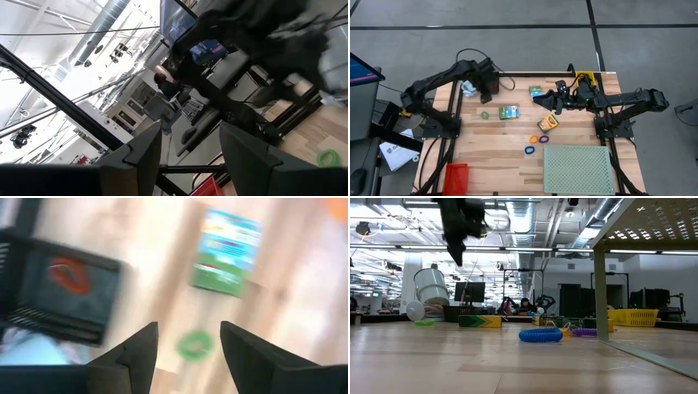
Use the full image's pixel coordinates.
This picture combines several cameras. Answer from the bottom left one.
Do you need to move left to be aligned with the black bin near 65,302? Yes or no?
yes
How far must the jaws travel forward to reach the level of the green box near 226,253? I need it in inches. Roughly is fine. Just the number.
6
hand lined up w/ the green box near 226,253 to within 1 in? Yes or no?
no
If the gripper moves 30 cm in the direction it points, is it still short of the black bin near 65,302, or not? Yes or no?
no
